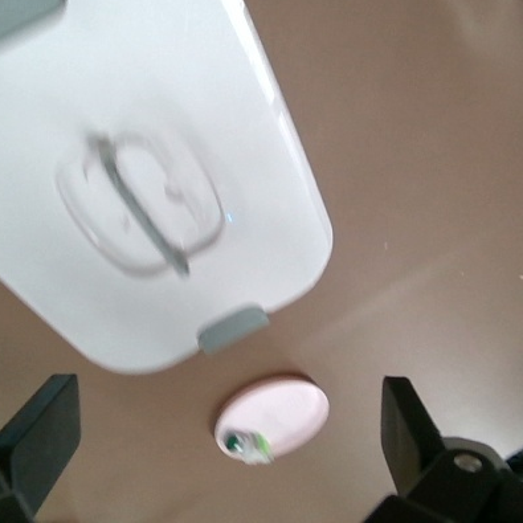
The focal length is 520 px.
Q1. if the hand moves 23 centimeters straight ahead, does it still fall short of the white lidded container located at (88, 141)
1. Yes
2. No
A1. 2.

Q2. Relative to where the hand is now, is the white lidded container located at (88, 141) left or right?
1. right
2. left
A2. 2.

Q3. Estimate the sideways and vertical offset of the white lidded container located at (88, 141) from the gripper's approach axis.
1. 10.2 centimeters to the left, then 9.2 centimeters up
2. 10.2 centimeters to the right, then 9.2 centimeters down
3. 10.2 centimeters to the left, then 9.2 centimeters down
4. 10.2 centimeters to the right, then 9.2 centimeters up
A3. 1.

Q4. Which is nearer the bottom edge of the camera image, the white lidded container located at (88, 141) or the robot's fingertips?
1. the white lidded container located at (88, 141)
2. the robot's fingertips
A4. 2.

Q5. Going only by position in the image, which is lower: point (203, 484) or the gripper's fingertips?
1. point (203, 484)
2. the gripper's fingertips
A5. 1.

